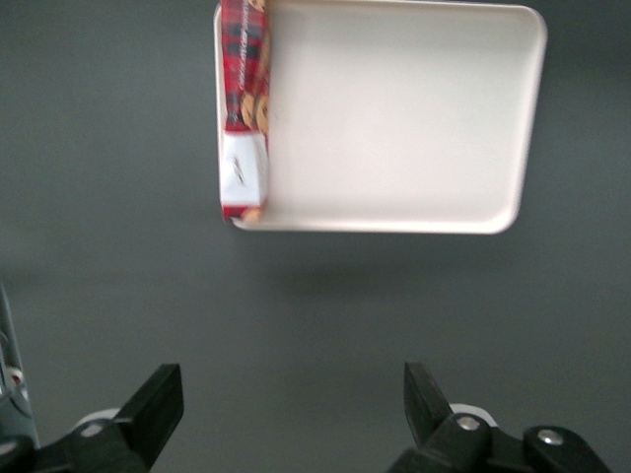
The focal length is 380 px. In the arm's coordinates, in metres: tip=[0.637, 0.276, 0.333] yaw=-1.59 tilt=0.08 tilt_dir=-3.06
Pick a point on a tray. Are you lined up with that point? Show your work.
Tray: pixel (414, 118)
Where the gripper would land: (304, 219)
Offset right in the picture ≈ 0.135 m
Offset up in the picture ≈ 0.122 m
Picture right, in the arm's axes = (cos(yaw), sin(yaw)) = (cos(-1.59), sin(-1.59)) = (-0.019, -1.000)
Picture up, in the arm's axes = (-sin(yaw), cos(yaw)) = (1.000, -0.019)
Move = offset right × picture right + offset up × picture up = 0.135 × (-0.019, -1.000) + 0.122 × (1.000, -0.019) = (0.119, -0.137) m
New position = tip + move = (0.637, 0.276) + (0.119, -0.137) = (0.756, 0.139) m
Distance to move = √(0.119² + (-0.137)²) = 0.181 m
Lined up (within 0.02 m)? 0.181 ≥ 0.02, so no
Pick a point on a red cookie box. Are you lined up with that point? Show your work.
Red cookie box: pixel (244, 108)
Where the gripper would land: (304, 219)
Offset right in the picture ≈ -0.063 m
Offset up in the picture ≈ 0.132 m
Picture right, in the arm's axes = (cos(yaw), sin(yaw)) = (cos(-1.59), sin(-1.59)) = (-0.019, -1.000)
Picture up, in the arm's axes = (-sin(yaw), cos(yaw)) = (1.000, -0.019)
Move = offset right × picture right + offset up × picture up = -0.063 × (-0.019, -1.000) + 0.132 × (1.000, -0.019) = (0.133, 0.060) m
New position = tip + move = (0.637, 0.276) + (0.133, 0.060) = (0.770, 0.336) m
Distance to move = √(0.133² + 0.060²) = 0.146 m
Lined up (within 0.02 m)? 0.146 ≥ 0.02, so no
